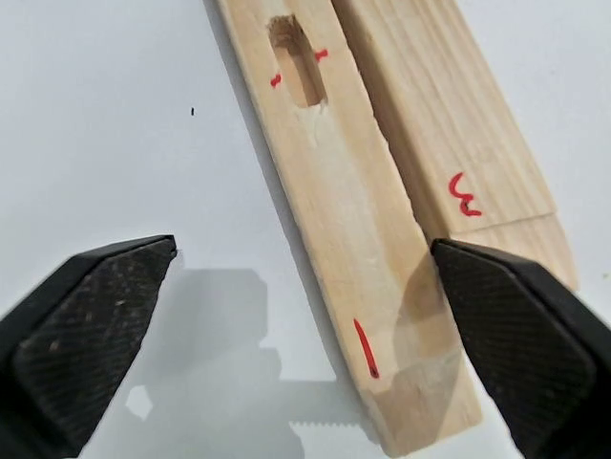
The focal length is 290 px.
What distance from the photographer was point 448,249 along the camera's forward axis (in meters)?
0.086

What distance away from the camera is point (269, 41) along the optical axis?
114 mm

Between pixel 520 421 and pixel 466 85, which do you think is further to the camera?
pixel 466 85

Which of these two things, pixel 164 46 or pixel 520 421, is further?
pixel 164 46

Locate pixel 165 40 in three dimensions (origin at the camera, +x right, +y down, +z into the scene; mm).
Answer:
(-59, -84, 124)

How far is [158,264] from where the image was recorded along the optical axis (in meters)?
0.089

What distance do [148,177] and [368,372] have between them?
111 millimetres

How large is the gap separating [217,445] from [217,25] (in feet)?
0.553

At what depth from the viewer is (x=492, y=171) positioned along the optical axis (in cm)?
10.8

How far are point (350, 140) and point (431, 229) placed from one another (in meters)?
0.045

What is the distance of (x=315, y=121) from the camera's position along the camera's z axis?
0.109 m

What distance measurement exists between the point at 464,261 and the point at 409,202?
0.032 m

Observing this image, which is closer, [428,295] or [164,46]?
[428,295]

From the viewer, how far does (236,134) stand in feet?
0.393

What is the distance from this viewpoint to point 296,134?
10.8cm

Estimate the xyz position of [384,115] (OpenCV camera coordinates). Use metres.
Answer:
(0.033, -0.049, 0.117)

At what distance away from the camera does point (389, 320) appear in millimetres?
97
